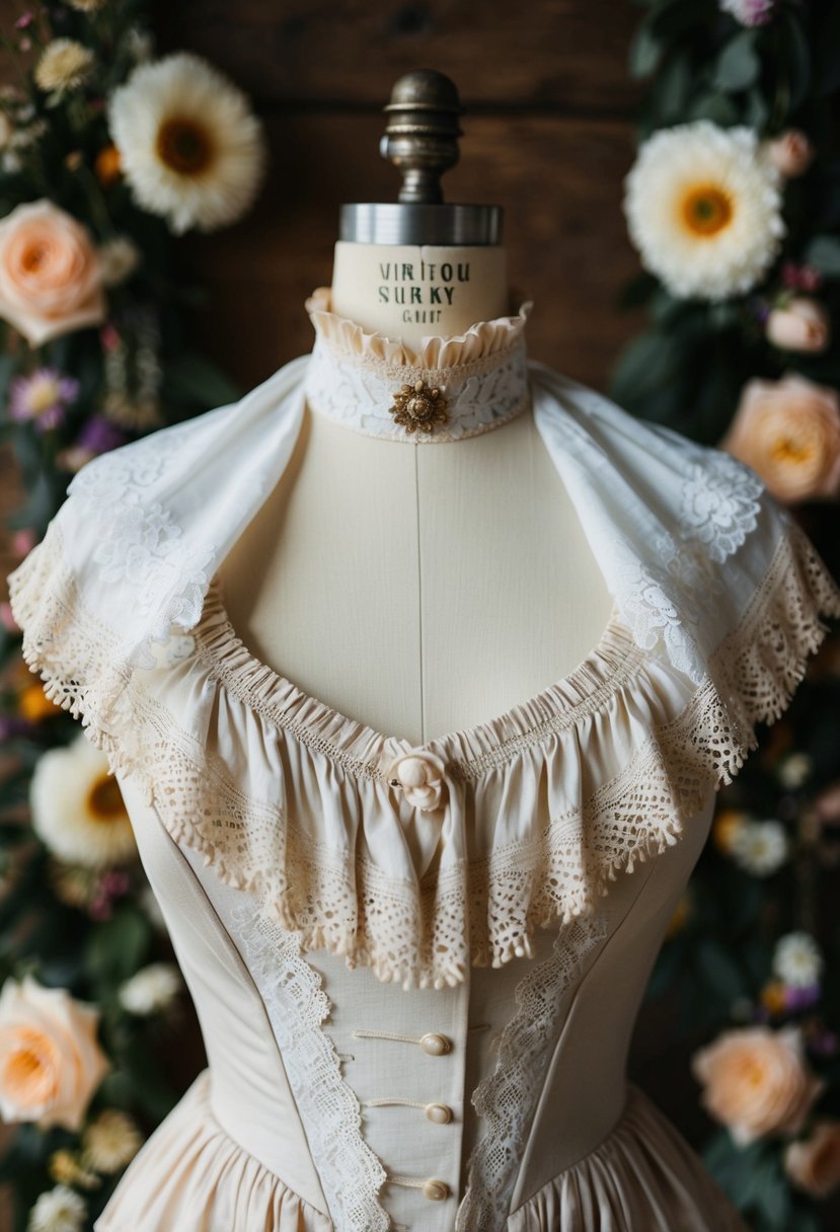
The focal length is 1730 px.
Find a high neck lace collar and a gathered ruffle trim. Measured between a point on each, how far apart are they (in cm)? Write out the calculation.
High neck lace collar: pixel (416, 378), depth: about 81.3 cm
Gathered ruffle trim: pixel (429, 347), depth: about 80.3 cm
Difference in the image plane: about 1.5 cm
Depth difference = 81.3 - 80.3 = 1.0 cm
Total distance = sqrt(difference in the image plane^2 + depth difference^2) = sqrt(1.5^2 + 1.0^2) = 1.8 cm
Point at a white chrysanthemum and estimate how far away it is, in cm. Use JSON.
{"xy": [704, 210], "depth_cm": 109.2}
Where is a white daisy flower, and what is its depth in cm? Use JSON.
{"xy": [187, 142], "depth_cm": 108.4}
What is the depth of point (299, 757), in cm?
75.7
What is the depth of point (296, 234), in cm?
115.7
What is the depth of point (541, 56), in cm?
115.1
